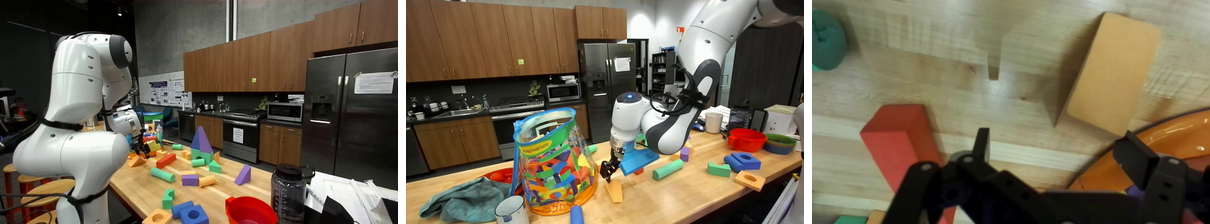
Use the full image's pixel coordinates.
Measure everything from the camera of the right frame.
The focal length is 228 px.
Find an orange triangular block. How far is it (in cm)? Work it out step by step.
Location: (1113, 75)
Edges: (1081, 66), (1142, 93)
Size in the image = √((1142 − 1081)² + (93 − 66)²) = 67 px
Physical size ≈ 3.9 cm
Distance from the camera = focal length × physical size / size in the image = 228 × 3.9 / 67 = 13.3 cm
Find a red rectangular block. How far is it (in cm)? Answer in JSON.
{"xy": [892, 145], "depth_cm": 17.6}
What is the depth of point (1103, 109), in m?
0.134
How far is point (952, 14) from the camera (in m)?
0.152
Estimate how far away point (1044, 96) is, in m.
0.189
